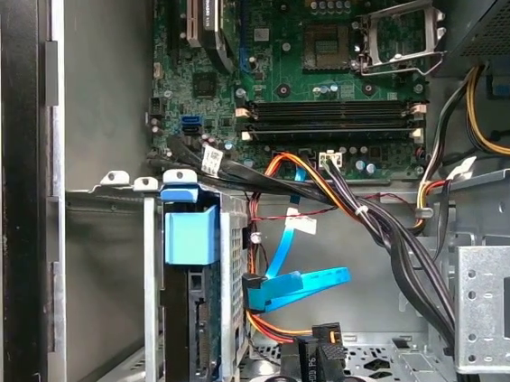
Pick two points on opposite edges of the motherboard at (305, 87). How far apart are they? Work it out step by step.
Actual size ≈ 24.3 cm
Edges: (154, 82), (426, 91)
Size in pixels = √((426 − 154)² + (91 − 82)²) = 272 px
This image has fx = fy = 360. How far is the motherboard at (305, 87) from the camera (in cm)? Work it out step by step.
Depth = focal length × actual size / size in pixels = 360 × 24.3 / 272 = 32.2 cm
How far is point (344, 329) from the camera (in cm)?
33.4
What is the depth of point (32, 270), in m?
0.17
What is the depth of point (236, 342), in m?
0.21
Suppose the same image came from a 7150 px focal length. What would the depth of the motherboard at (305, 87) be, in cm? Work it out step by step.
Depth = focal length × actual size / size in pixels = 7150 × 24.3 / 272 = 638.8 cm
